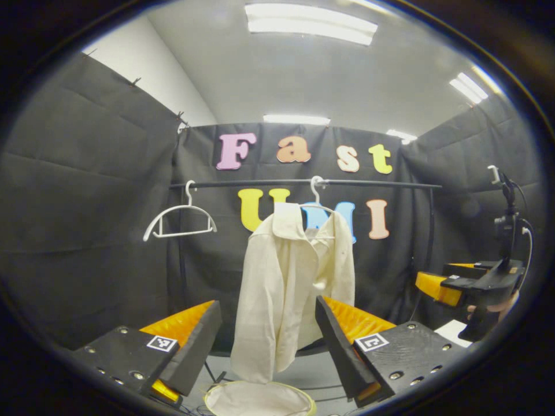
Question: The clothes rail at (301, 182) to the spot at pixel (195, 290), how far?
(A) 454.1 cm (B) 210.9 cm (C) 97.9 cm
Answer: (C) 97.9 cm

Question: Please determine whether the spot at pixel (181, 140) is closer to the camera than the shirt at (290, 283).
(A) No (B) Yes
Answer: (A) No

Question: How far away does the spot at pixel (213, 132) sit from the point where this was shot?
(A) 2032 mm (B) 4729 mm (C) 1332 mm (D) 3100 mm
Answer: (C) 1332 mm

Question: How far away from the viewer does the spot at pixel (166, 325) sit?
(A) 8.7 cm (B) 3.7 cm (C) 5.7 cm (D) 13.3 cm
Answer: (A) 8.7 cm

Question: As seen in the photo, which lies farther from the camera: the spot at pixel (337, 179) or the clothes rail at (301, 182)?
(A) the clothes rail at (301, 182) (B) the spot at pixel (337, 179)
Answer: (B) the spot at pixel (337, 179)

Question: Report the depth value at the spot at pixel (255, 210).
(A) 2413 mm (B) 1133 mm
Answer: (B) 1133 mm

